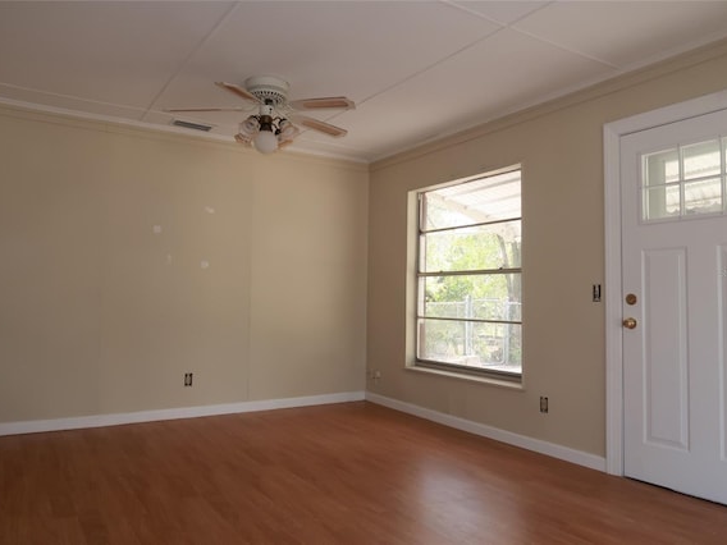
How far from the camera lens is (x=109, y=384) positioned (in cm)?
462

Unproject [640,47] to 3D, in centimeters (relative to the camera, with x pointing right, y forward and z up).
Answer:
(168, 330, 136)

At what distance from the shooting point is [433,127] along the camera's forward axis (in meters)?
4.89

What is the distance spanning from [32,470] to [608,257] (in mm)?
3999

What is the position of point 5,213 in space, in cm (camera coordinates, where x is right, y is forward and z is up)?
(-286, 428, 48)

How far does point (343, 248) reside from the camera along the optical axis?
5.99m

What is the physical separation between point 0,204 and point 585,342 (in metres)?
4.59

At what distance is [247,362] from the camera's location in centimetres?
532

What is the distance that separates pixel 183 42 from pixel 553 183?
2751 millimetres

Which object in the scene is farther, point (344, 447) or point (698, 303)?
point (344, 447)

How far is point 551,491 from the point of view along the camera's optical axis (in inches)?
127

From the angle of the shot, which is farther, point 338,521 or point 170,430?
point 170,430

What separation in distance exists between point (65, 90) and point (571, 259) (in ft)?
13.1

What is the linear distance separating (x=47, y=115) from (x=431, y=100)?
3162 mm

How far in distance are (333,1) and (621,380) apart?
2911mm

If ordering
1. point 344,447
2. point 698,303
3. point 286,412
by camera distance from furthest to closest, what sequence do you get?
1. point 286,412
2. point 344,447
3. point 698,303

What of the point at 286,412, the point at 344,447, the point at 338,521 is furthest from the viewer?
the point at 286,412

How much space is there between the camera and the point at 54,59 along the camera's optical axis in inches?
140

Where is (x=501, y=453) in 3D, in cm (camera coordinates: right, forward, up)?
(102, 402, -134)

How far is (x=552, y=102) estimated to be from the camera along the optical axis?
4.09 meters

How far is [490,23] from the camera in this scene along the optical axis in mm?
3032

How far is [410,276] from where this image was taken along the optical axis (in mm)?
5571

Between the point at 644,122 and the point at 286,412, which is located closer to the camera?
the point at 644,122
